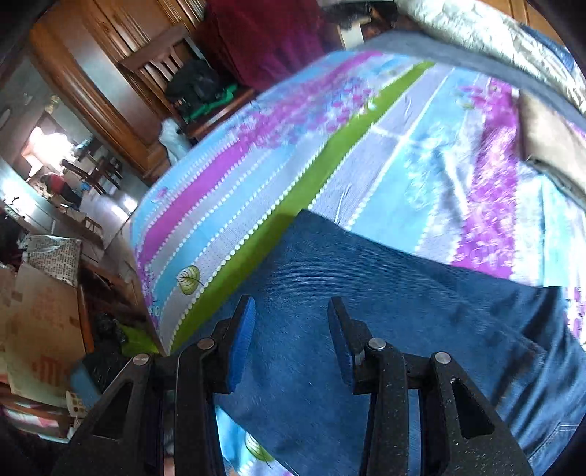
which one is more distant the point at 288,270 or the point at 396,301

the point at 288,270

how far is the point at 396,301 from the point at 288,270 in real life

around 4.2 inches

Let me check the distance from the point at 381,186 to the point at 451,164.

around 4.3 inches

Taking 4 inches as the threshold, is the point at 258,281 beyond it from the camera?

yes

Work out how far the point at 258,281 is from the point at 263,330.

around 2.0 inches

